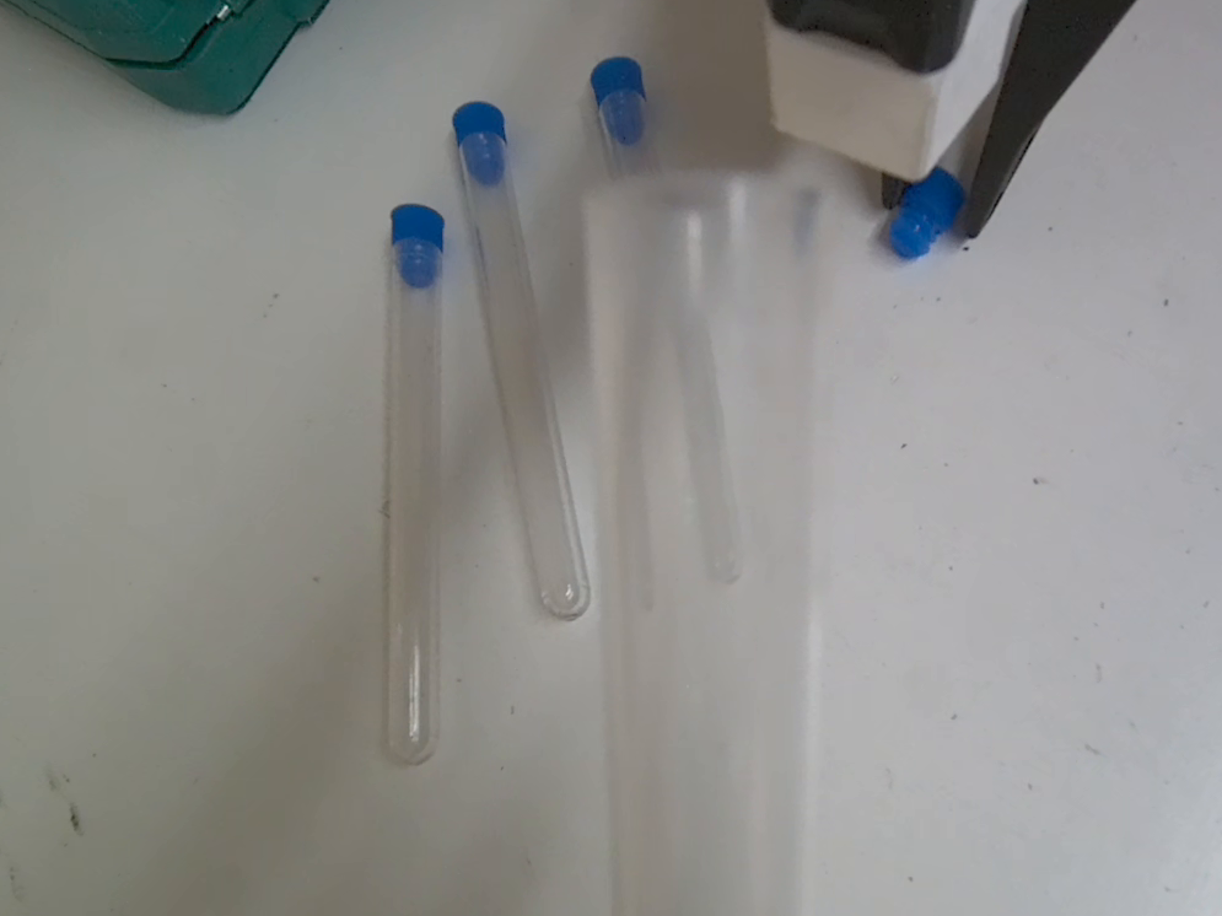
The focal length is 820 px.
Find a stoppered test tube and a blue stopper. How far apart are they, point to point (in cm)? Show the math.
Stoppered test tube: pixel (509, 300), depth: about 26.0 cm
Blue stopper: pixel (934, 203), depth: about 23.4 cm
Offset across the image: about 12.9 cm
Depth offset = 26.0 - 23.4 = 2.6 cm
Total distance = sqrt(offset across the image^2 + depth offset^2) = sqrt(12.9^2 + 2.6^2) = 13.2 cm
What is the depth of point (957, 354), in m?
0.231
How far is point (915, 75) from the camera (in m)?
0.133
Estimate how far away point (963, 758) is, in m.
0.207
